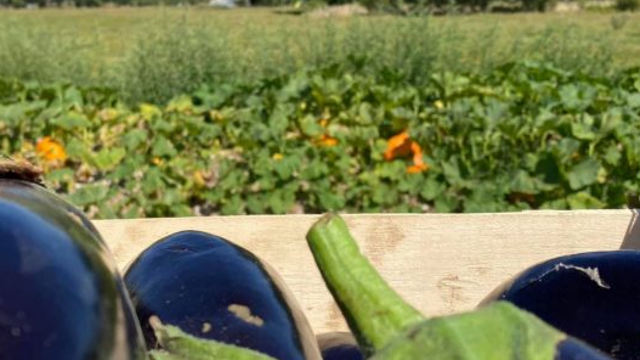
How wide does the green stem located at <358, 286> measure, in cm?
1.7 cm
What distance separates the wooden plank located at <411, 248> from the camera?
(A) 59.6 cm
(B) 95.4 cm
(A)
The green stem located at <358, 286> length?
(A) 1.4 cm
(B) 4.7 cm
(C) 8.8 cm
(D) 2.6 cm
(B)
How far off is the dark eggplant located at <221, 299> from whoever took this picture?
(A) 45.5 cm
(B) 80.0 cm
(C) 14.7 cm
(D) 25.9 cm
(A)
